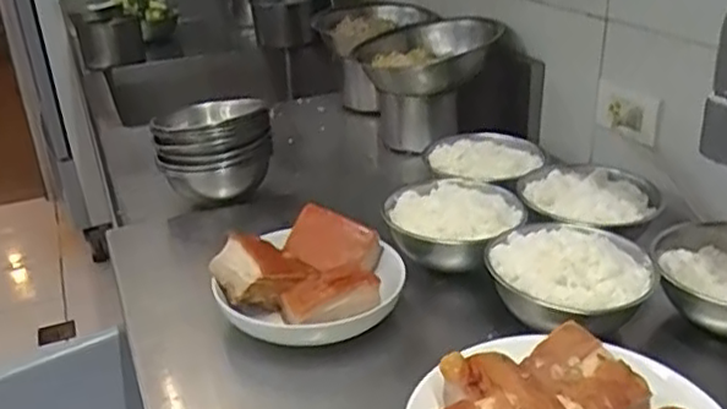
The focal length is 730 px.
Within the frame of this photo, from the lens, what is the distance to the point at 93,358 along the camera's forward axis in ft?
3.04

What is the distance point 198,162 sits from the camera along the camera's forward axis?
1046 millimetres

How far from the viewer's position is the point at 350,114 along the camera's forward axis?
1550mm

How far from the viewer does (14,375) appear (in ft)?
2.89

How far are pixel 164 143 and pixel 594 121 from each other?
0.63 meters

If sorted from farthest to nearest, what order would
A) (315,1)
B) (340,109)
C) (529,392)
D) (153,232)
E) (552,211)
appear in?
(315,1) > (340,109) > (153,232) > (552,211) > (529,392)

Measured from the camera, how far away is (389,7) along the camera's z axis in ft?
4.68

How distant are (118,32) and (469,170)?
120.4 cm

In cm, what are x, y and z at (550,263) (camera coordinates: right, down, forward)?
(18.8, 6.0, 73.8)

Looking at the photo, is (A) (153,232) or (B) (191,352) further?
(A) (153,232)

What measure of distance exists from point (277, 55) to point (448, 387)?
148.6cm

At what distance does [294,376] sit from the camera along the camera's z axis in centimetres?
72.9

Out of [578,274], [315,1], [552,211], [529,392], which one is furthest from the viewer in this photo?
[315,1]

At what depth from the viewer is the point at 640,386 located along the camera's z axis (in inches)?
23.27

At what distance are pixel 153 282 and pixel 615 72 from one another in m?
0.69

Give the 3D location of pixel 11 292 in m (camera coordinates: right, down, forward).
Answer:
(-1.281, 0.319, 2.671)

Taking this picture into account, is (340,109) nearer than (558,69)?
No

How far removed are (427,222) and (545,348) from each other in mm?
234

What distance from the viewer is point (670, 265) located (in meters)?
0.75

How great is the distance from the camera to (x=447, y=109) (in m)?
1.23

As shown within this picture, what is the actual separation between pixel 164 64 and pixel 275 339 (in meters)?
1.22

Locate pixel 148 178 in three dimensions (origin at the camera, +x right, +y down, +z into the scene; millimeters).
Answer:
(-359, -44, 1228)

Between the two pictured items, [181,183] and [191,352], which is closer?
[191,352]
